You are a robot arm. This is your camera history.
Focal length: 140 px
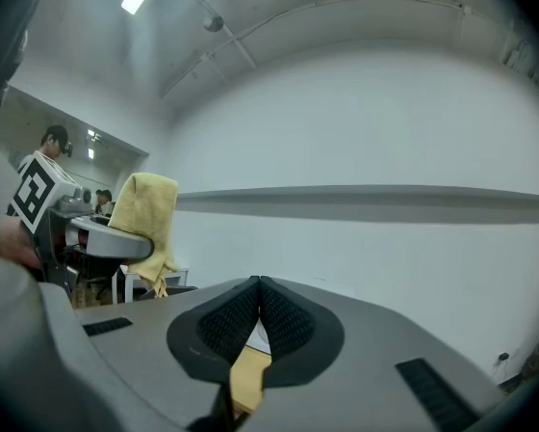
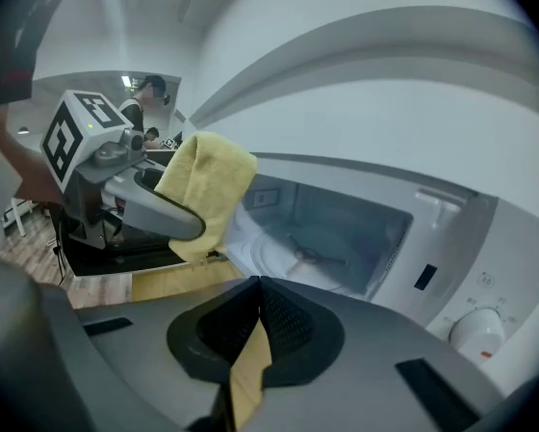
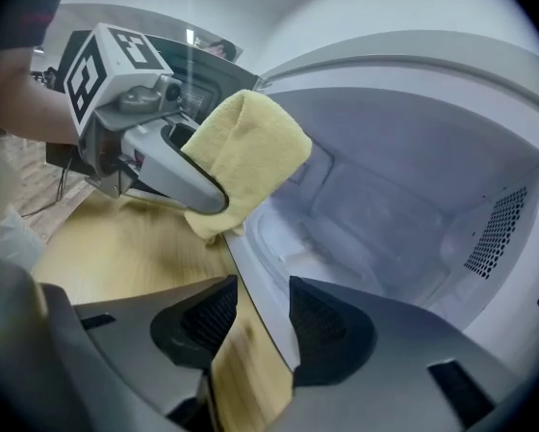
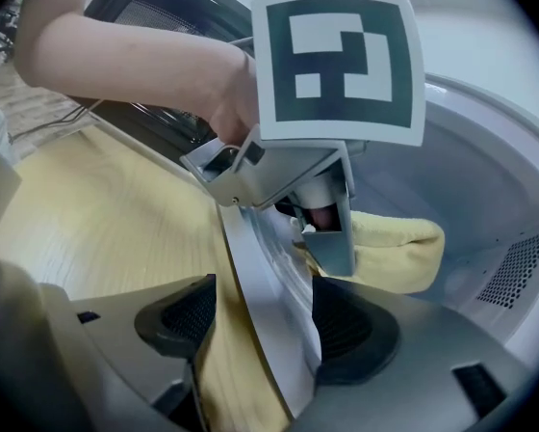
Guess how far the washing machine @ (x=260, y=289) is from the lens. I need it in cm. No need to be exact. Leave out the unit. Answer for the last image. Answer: 11
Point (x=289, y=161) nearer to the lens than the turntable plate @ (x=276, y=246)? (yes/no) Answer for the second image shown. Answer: yes
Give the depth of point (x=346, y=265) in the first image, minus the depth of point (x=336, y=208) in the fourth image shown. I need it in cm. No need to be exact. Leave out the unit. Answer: 64
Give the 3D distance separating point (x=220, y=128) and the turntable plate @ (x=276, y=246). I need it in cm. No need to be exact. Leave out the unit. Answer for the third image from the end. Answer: 128
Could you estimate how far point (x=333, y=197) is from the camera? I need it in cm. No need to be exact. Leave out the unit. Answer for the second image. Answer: 41
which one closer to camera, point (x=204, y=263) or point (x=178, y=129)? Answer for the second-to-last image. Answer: point (x=178, y=129)
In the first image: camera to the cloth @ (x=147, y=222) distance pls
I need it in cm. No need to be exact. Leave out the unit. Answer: 14
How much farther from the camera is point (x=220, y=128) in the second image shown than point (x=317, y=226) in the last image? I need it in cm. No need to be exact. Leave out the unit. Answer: 106
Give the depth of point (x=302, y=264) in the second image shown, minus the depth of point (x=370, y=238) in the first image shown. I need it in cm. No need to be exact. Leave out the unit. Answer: -40
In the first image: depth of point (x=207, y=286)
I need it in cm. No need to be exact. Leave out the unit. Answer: 112
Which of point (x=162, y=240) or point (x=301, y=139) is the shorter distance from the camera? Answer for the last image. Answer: point (x=301, y=139)
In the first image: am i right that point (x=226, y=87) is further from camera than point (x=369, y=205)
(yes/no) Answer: yes
